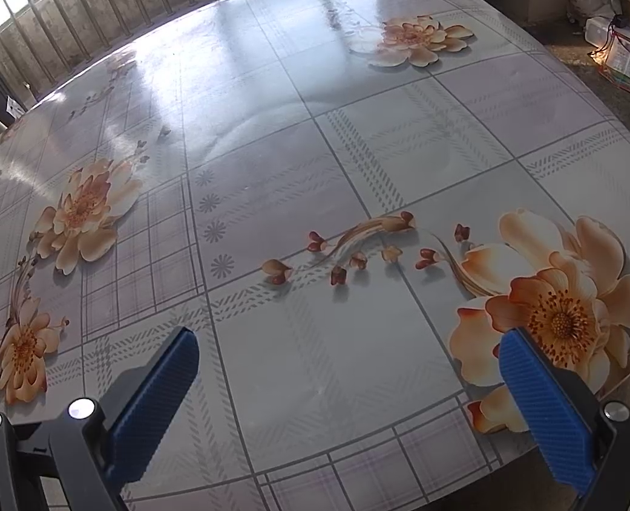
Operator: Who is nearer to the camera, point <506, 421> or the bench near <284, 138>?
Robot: Point <506, 421>.
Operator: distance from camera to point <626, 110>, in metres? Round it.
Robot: Approximately 0.75 metres.
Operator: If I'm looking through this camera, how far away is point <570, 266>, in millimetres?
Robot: Approximately 155 millimetres.
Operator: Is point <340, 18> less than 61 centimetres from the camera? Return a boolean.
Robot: True
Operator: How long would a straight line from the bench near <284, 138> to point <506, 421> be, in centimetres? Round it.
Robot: Approximately 22 centimetres.
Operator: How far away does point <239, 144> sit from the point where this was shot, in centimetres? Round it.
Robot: Approximately 26 centimetres.
